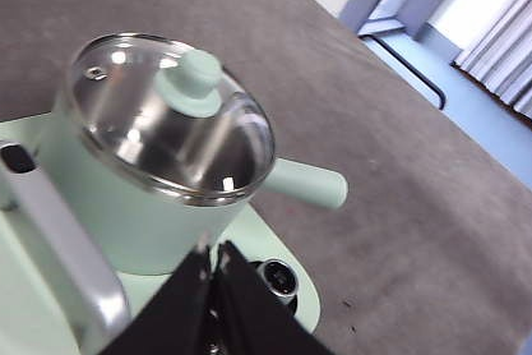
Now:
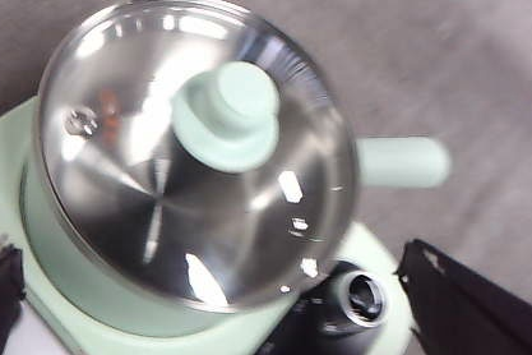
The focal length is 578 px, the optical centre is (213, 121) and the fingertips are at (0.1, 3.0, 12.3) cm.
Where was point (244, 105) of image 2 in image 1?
[203, 69]
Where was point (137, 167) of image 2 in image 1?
[129, 105]
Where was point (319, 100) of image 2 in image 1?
[248, 100]
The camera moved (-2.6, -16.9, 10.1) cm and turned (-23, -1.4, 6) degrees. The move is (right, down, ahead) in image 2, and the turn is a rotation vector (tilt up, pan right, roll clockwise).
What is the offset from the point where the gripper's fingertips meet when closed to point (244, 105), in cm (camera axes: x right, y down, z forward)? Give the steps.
Same point in image 1: (203, 69)
Lens distortion: small
Corrected for the turn = (203, 69) rotated by (23, 1.4, -6) degrees = (197, -187)
Disparity in y = -187 - 105 = -292 px
Pixels from centre = -187 - 121 = -308 px
Depth = (focal length * move down - pixels from centre * move ahead) / disparity = (578 * (-16.9) - (-308) * 10.1) / (-292) = (-9768.2 - (-3110.8)) / (-292) = -6657.4 / (-292) = 22.8 cm
Right of the camera = (x - centre x) * depth / focal length = (244 - 213) * 22.8 / 578 = 1.2 cm
Down from the camera = (y - centre y) * depth / focal length = (105 - 121) * 22.8 / 578 = -0.6 cm
From the fingertips = (right, down, depth) - fingertips = (1.2, -0.6, 22.8) - (0.1, 3.0, 12.3) = (1.1, -3.6, 10.5) cm
Between the fingers? no
